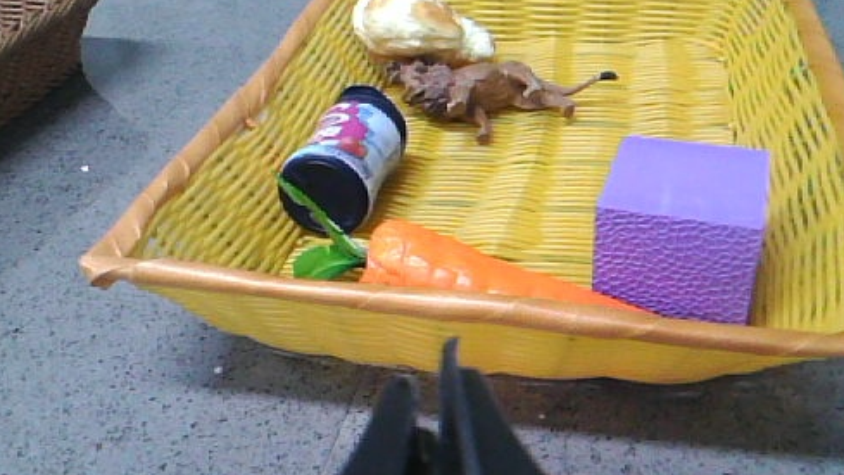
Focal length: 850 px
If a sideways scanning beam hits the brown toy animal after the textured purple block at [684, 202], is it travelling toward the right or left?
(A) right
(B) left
B
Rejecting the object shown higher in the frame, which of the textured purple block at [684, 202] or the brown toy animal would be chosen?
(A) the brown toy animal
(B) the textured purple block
B
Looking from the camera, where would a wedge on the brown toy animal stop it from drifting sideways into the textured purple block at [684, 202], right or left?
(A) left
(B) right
B
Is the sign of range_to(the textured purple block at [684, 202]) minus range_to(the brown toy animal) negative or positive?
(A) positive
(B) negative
B
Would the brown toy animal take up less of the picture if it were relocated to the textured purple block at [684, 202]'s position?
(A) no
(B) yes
A
